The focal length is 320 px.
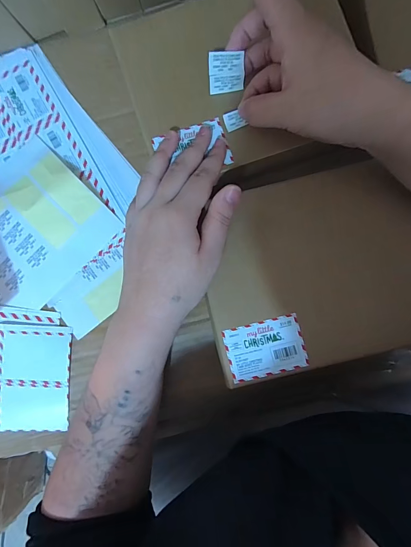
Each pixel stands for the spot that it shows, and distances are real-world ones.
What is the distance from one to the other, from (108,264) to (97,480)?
190 millimetres

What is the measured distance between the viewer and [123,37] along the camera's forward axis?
0.970ft

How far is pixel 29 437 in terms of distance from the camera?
12.14 inches

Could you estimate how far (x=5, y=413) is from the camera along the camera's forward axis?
0.984 feet

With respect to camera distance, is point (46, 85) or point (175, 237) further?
point (46, 85)

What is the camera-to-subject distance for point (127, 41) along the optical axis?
0.294 metres

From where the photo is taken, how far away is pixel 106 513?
25.5 cm

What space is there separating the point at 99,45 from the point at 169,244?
0.830 ft

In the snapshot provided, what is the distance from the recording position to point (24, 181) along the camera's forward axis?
31.5cm

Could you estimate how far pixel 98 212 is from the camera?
0.309 m

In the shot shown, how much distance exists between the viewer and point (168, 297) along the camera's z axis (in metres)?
0.238

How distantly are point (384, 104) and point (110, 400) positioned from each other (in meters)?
0.285

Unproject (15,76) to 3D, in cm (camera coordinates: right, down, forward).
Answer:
(-19.7, -20.3, 33.0)

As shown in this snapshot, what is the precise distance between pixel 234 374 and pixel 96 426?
121mm

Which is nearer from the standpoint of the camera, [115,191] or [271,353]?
[271,353]

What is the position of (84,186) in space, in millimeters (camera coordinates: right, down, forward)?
(-119, -84, 310)

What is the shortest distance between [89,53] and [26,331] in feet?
0.967

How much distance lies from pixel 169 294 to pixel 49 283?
0.146m

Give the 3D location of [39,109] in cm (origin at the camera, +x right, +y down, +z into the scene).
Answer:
(-17.1, -16.7, 32.6)

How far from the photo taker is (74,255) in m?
0.310
